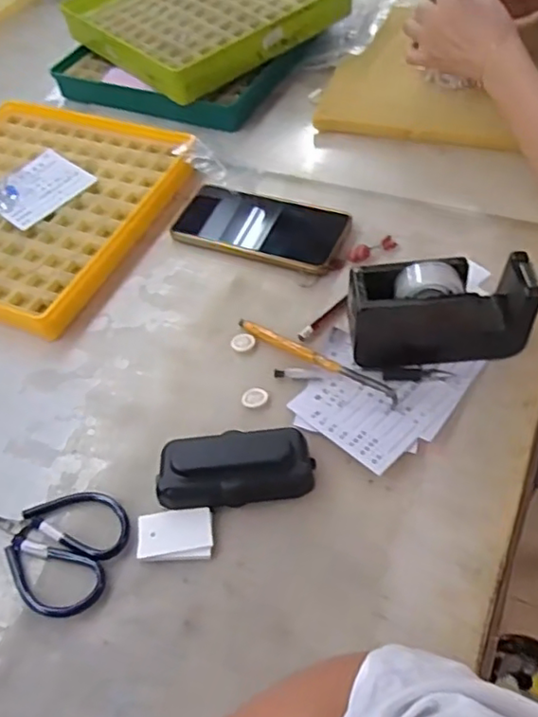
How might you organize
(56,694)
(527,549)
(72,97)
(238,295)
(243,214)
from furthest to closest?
(527,549) > (72,97) > (243,214) > (238,295) > (56,694)

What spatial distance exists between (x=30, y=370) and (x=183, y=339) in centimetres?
13.2

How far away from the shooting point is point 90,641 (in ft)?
1.275

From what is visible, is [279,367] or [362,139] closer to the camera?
[279,367]

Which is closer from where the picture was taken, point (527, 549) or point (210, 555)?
point (210, 555)

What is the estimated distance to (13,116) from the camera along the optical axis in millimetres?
721

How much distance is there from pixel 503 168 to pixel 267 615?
0.510 metres

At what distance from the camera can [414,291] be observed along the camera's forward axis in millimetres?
453

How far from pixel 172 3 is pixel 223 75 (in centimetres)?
19.1

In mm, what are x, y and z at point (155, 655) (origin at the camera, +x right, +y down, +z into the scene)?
(-70, 182, 379)

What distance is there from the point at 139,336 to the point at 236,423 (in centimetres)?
13.1

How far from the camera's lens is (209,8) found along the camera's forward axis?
0.774 metres

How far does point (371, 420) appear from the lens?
0.462 metres

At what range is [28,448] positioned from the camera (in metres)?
0.475

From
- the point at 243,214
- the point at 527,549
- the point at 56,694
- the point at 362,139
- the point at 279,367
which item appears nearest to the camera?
the point at 56,694

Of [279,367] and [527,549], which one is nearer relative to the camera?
[279,367]

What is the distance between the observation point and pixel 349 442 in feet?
1.479

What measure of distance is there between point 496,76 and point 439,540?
44.9 centimetres

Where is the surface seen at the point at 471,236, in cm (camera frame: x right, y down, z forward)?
(18.4, -11.2, 57.1)

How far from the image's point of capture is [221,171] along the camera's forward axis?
627mm

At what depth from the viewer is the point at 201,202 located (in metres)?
0.618

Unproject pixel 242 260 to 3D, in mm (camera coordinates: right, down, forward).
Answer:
(-25, -91, 578)

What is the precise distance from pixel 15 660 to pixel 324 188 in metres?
0.485
